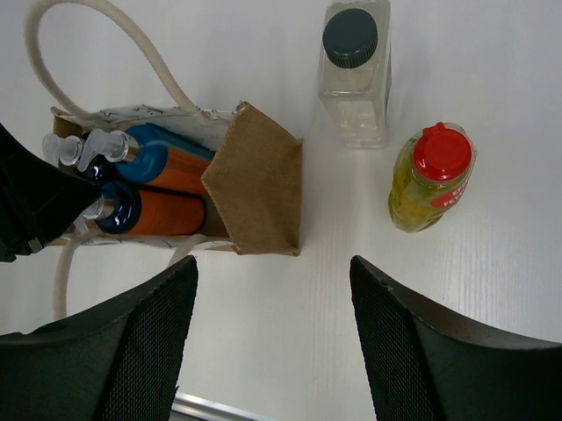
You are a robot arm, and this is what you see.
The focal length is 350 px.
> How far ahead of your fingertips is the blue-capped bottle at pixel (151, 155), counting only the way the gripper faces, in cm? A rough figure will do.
Around 16 centimeters
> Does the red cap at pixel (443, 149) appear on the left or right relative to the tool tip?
Right
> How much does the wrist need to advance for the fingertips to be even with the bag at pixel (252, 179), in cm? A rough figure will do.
Around 16 centimeters
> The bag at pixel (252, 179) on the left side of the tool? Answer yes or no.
Yes
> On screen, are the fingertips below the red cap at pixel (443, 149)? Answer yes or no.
Yes
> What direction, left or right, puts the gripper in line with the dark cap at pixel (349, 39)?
Right
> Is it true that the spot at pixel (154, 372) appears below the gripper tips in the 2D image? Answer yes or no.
Yes
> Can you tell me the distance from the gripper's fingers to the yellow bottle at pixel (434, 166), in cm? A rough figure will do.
Around 10 centimeters
